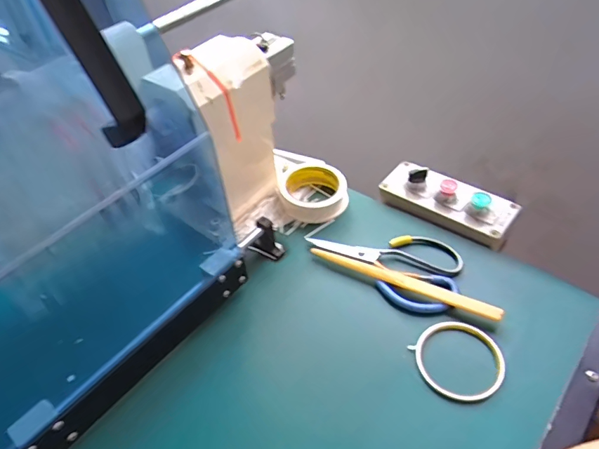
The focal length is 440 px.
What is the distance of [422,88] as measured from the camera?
1.154 meters

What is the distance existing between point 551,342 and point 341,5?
1038 mm

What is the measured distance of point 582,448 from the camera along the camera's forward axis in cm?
31.0

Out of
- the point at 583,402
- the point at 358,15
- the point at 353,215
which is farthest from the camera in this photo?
the point at 358,15

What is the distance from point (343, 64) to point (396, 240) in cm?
100.0

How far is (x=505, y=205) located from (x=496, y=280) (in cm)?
12.7

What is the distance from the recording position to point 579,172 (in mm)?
889

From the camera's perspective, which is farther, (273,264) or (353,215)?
(353,215)

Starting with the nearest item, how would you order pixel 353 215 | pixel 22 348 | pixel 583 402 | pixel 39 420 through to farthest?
pixel 39 420 < pixel 583 402 < pixel 22 348 < pixel 353 215

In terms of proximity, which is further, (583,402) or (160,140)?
(160,140)

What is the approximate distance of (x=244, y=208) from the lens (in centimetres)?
63.2

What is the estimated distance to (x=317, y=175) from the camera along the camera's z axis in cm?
66.2

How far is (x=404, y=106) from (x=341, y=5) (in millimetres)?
337

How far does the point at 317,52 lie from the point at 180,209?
1.020 meters

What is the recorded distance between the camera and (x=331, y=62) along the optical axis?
1.459 meters

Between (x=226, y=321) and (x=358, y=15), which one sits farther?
(x=358, y=15)

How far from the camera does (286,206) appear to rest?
2.055 ft

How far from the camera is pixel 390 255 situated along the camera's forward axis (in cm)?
56.5

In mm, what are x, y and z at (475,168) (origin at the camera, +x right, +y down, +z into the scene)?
(463, -147, 1163)

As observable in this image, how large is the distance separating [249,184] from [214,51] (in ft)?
0.658

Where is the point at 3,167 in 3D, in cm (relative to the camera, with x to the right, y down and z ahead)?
(-37.8, -7.3, 54.5)

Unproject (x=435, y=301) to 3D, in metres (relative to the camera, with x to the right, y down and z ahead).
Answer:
(0.157, 0.089, 0.506)

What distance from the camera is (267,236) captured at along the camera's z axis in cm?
58.5
